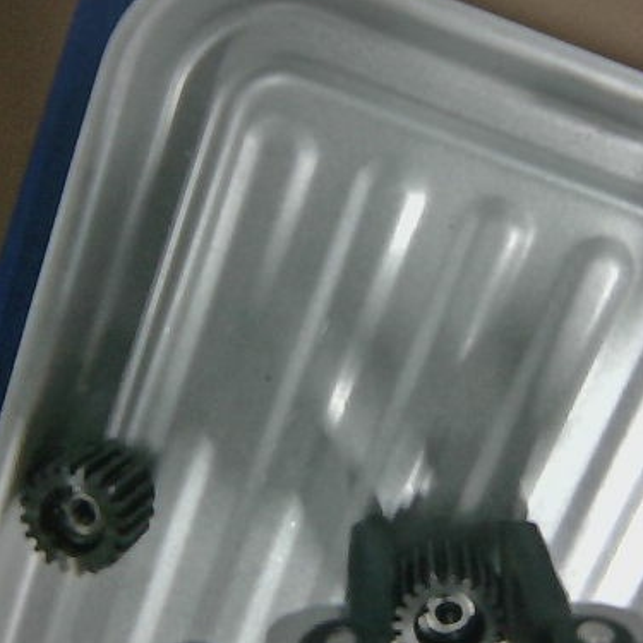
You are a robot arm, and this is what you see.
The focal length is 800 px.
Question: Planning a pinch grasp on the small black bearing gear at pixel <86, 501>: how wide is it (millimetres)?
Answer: I'd estimate 23mm.

